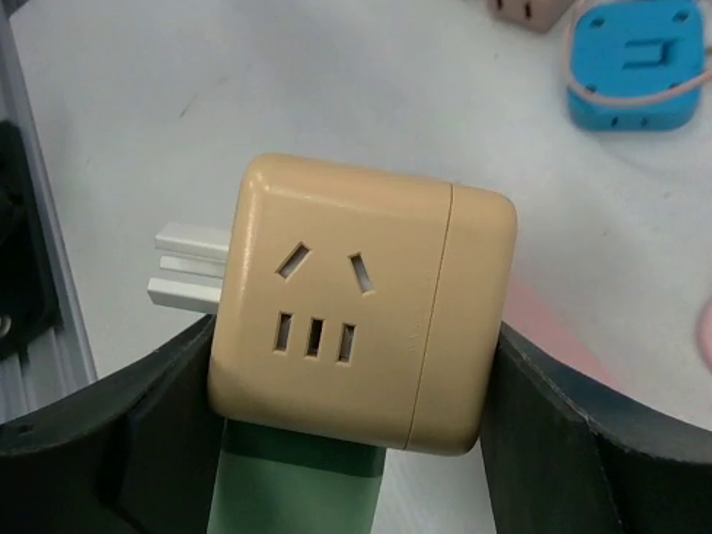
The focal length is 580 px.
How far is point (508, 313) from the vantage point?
0.21 meters

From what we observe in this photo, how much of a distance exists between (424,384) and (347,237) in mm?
32

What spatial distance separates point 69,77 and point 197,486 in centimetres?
44.5

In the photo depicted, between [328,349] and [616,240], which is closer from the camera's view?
[328,349]

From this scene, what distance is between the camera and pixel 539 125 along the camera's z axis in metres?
0.28

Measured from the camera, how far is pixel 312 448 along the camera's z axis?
0.13 metres

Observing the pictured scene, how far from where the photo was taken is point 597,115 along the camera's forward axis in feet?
0.85

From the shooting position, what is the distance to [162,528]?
95mm

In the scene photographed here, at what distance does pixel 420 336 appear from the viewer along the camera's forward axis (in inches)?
4.36

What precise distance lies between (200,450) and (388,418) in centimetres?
3.8

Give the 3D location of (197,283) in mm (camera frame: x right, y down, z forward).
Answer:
(-37, 4, 134)

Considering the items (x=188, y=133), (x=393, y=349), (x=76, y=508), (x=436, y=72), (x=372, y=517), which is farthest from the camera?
(x=188, y=133)

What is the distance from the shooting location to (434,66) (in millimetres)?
323

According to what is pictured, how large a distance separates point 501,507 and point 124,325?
10.93 inches

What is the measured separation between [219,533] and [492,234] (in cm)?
9.1

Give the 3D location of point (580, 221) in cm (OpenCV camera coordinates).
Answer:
(10.2, -2.1, 25.9)

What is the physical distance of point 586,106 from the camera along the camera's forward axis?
0.26 meters

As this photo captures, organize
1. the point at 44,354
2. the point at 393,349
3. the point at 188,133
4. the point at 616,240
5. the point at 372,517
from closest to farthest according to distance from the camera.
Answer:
1. the point at 393,349
2. the point at 372,517
3. the point at 616,240
4. the point at 44,354
5. the point at 188,133

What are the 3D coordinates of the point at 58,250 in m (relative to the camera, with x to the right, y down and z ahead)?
(-0.198, -0.011, 0.380)

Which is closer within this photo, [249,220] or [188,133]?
[249,220]

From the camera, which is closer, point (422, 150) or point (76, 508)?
point (76, 508)

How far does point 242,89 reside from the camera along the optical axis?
375 mm

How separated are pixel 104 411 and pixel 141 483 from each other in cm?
1.3
